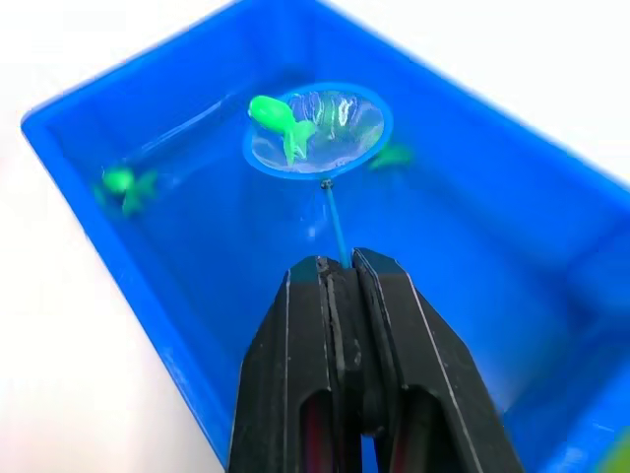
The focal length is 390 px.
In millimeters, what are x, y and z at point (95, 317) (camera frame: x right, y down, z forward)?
(-116, 44, 202)

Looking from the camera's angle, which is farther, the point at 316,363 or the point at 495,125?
the point at 495,125

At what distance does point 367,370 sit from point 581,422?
90 mm

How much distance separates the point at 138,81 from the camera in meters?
0.221

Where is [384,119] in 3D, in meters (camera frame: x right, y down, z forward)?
(0.032, -0.053, 0.179)

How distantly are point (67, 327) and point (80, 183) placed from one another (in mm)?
79

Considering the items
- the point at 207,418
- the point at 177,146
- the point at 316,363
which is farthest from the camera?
the point at 177,146

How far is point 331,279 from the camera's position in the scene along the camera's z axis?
0.249 ft

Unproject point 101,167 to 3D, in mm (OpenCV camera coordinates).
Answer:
(-129, -40, 230)

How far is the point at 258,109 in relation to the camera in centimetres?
20.0

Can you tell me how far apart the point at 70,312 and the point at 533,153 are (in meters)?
0.243

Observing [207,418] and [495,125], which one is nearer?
[207,418]

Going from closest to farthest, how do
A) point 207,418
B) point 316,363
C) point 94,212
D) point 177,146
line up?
1. point 316,363
2. point 207,418
3. point 94,212
4. point 177,146

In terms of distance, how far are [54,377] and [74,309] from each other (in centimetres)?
3.5

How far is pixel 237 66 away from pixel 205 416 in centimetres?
21.3

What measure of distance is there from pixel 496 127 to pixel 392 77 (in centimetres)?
6.3

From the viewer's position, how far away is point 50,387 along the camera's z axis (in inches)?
7.51

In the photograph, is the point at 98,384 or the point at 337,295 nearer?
the point at 337,295

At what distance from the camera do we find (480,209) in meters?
0.198

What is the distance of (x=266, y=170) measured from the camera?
0.185 meters

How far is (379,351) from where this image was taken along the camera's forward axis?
0.203 ft

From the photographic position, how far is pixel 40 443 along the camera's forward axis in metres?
0.178

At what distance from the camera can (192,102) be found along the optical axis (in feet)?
0.811
